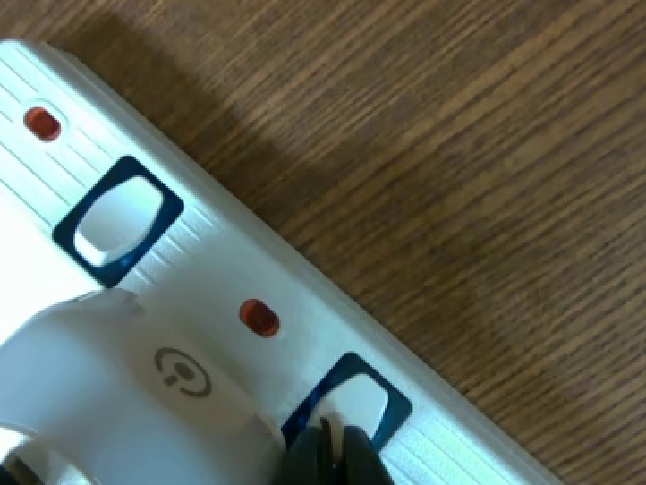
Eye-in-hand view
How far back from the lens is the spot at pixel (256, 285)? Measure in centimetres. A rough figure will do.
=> 11 centimetres.
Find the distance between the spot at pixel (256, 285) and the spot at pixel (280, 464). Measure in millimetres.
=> 34 millimetres.
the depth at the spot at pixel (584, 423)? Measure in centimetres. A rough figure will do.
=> 12 centimetres.
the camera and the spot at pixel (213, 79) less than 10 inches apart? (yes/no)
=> Yes.
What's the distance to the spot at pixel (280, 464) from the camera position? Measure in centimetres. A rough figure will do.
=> 8 centimetres.
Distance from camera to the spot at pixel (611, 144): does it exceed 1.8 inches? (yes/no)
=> Yes.
